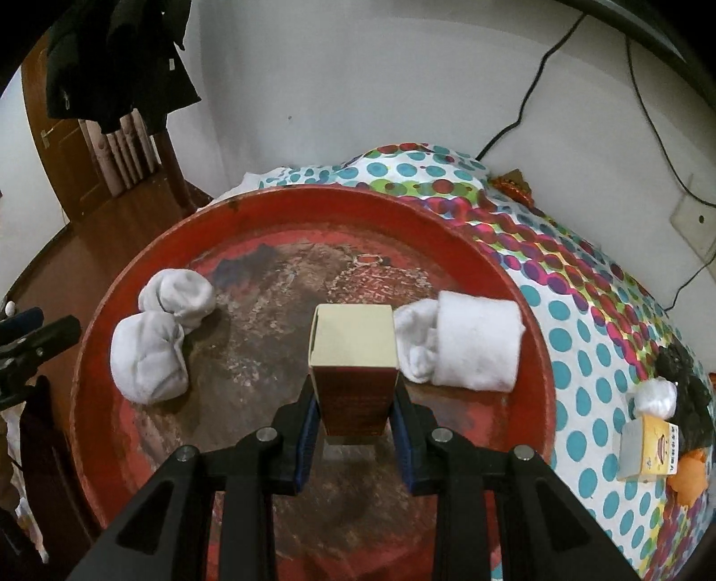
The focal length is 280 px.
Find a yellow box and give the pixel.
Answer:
(649, 447)

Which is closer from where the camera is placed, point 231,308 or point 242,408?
point 242,408

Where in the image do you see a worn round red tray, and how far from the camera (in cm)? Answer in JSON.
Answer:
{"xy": [511, 289], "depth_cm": 16.5}

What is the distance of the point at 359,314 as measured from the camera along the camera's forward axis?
9.8 centimetres

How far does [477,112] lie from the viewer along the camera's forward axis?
283 millimetres

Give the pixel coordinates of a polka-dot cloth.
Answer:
(595, 340)

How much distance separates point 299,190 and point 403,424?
0.217 m

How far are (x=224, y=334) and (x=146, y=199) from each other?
6.921 ft

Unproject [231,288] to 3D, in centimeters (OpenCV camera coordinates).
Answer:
(-9.9, -1.6, 20.9)

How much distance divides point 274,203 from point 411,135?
0.292 m

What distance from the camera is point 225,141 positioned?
774 mm

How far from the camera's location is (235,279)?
0.703ft

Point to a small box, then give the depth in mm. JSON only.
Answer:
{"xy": [354, 358], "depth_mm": 87}

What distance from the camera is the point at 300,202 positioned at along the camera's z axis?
237 millimetres

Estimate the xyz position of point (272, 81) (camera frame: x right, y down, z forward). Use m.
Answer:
(-0.192, -0.540, 0.466)

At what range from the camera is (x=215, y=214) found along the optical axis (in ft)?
0.716

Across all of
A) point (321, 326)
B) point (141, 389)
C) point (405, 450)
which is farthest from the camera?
point (141, 389)

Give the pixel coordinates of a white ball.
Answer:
[656,396]

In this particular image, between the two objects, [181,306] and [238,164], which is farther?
[238,164]

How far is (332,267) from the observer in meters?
0.223

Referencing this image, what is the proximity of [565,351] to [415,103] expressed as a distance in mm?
396

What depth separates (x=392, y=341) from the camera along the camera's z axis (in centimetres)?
9.0
